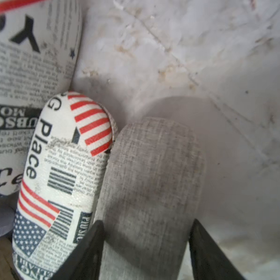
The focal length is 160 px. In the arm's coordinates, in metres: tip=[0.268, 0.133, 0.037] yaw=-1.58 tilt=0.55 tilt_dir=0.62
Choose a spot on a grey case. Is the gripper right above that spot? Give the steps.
Grey case: pixel (151, 174)
Going straight down, the gripper lands at: (147, 228)
Gap right in the picture ≈ 0.005 m
Gap up in the picture ≈ 0.032 m
Picture right, in the arm's axes = (cos(yaw), sin(yaw)) = (cos(-1.58), sin(-1.58)) = (-0.009, -1.000)
Picture up, in the arm's axes = (-sin(yaw), cos(yaw)) = (1.000, -0.009)
Move = gap right * picture right + gap up * picture up = 0.005 * (-0.009, -1.000) + 0.032 * (1.000, -0.009) = (0.032, -0.005) m
Goal = tip + move = (0.268, 0.133) + (0.032, -0.005) = (0.300, 0.128) m
Length of the move = sqrt(0.032^2 + (-0.005)^2) = 0.032 m
Lined up (within 0.02 m)? 0.032 >= 0.02, so no
